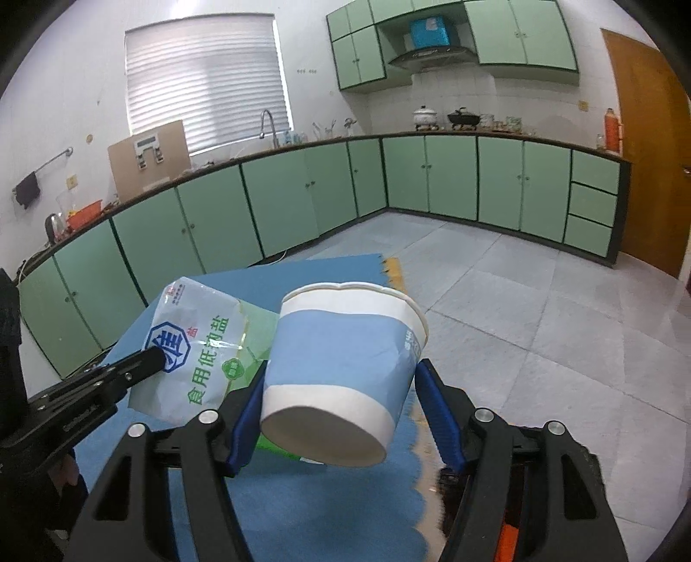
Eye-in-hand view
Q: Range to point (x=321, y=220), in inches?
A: 78.7 in
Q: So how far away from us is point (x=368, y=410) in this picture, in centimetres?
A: 8.3 cm
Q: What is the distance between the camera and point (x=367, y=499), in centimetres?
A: 15.7 cm
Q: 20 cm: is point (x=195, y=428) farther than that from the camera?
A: No
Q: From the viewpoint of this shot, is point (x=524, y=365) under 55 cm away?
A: No
